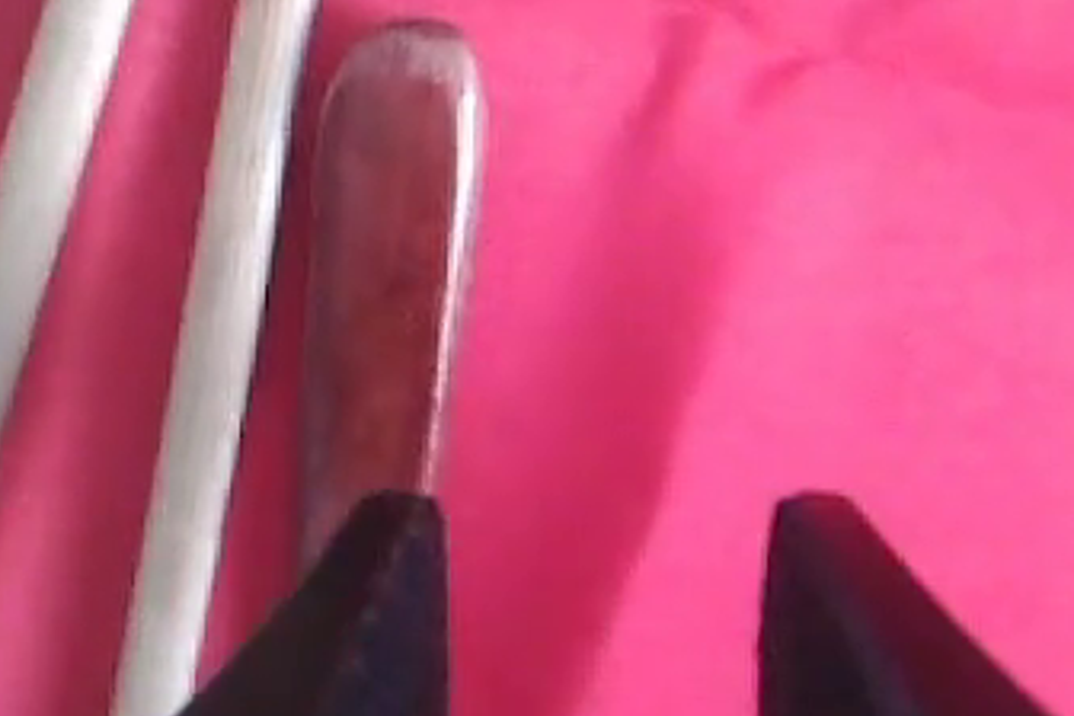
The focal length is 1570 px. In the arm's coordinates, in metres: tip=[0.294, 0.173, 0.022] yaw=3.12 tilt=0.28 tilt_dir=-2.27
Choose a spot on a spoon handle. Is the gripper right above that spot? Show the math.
Spoon handle: pixel (388, 266)
Going straight down, the gripper lands at: (544, 469)
Offset right in the image ≈ -0.015 m
Offset up in the image ≈ 0.021 m
Image right, in the arm's axes = (cos(yaw), sin(yaw)) = (cos(3.12), sin(3.12)) = (-1.000, 0.022)
Image up, in the arm's axes = (-sin(yaw), cos(yaw)) = (-0.022, -1.000)
Move = offset right × image right + offset up × image up = -0.015 × (-1.000, 0.022) + 0.021 × (-0.022, -1.000) = (0.015, -0.021) m
Goal = tip + move = (0.294, 0.173) + (0.015, -0.021) = (0.309, 0.152) m
Length of the move = √(0.015² + (-0.021)²) = 0.026 m
Lined up (within 0.02 m)? 0.026 ≥ 0.02, so no
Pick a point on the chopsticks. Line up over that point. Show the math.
Chopsticks: pixel (238, 202)
Going straight down, the gripper lands at: (544, 469)
Offset right in the image ≈ -0.030 m
Offset up in the image ≈ 0.026 m
Image right, in the arm's axes = (cos(yaw), sin(yaw)) = (cos(3.12), sin(3.12)) = (-1.000, 0.022)
Image up, in the arm's axes = (-sin(yaw), cos(yaw)) = (-0.022, -1.000)
Move = offset right × image right + offset up × image up = -0.030 × (-1.000, 0.022) + 0.026 × (-0.022, -1.000) = (0.029, -0.027) m
Goal = tip + move = (0.294, 0.173) + (0.029, -0.027) = (0.323, 0.146) m
Length of the move = √(0.029² + (-0.027)²) = 0.040 m
Lined up before moving (within 0.02 m)? 0.040 ≥ 0.02, so no
